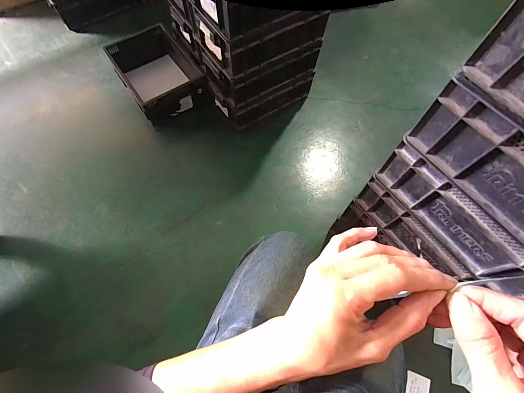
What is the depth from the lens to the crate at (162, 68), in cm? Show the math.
Opposite edges: (134, 34), (186, 111)
Real size parallel to the image plane ~ 35.6 cm
Size in pixels = sqrt((186 - 134)**2 + (111 - 34)**2) = 93 px
Focal length ~ 260 px
Distance = focal length * real size / size in pixels = 260 * 35.6 / 93 = 99.5 cm
